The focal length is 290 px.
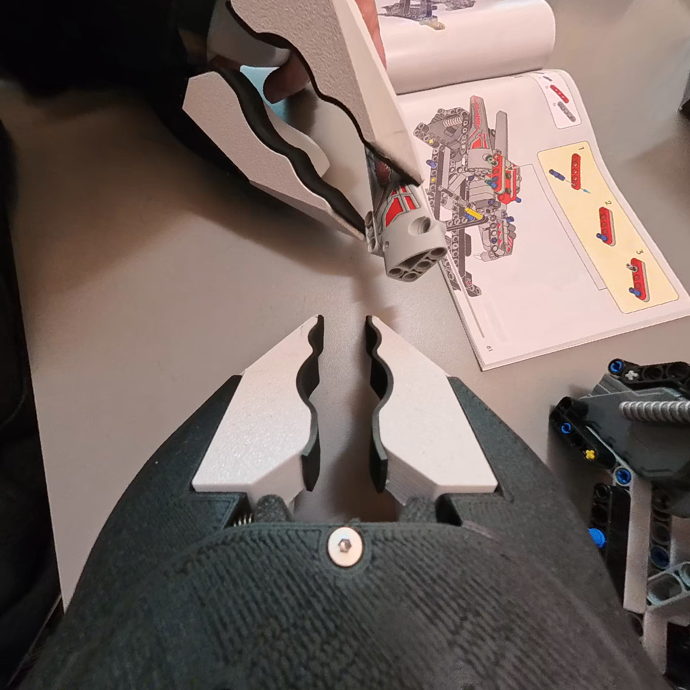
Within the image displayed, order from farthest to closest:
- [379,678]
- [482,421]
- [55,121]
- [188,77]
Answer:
[55,121], [188,77], [482,421], [379,678]

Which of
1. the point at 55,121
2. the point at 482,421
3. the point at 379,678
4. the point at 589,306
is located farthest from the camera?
the point at 55,121

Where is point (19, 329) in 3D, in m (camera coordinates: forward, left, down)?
(0.149, 0.168, -0.008)

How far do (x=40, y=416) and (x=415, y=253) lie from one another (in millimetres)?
189

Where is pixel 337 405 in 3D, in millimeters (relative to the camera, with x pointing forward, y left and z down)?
(145, 4, 30)

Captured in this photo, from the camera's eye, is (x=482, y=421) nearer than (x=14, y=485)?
Yes

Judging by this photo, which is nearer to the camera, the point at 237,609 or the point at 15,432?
the point at 237,609

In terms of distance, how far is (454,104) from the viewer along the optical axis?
0.189 metres

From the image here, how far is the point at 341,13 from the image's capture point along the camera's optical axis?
0.312 feet

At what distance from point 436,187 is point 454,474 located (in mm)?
173

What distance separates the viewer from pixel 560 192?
0.181 meters

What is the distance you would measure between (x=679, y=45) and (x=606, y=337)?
0.847 feet

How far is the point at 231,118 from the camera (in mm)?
126

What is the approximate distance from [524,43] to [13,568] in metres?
0.407

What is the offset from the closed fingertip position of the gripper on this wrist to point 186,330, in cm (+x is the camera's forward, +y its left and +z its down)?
(0.1, 8.4, 0.7)

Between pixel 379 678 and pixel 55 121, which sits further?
pixel 55 121

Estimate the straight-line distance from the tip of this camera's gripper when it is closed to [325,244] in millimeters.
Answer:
49

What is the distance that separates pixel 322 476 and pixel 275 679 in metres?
0.100

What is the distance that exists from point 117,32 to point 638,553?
0.286m

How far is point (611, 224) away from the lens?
175 millimetres

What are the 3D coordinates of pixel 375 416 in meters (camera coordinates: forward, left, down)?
(0.079, -0.008, 0.020)

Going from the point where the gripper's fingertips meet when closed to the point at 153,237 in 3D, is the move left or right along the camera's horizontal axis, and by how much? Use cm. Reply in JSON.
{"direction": "left", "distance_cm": 11.1}

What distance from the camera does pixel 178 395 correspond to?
0.144 metres

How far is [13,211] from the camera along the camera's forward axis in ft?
0.560

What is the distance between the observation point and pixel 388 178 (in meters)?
0.130

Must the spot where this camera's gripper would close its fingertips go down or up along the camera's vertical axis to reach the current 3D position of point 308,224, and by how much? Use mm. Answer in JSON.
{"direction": "up", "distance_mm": 57}

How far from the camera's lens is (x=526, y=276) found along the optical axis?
0.540 ft
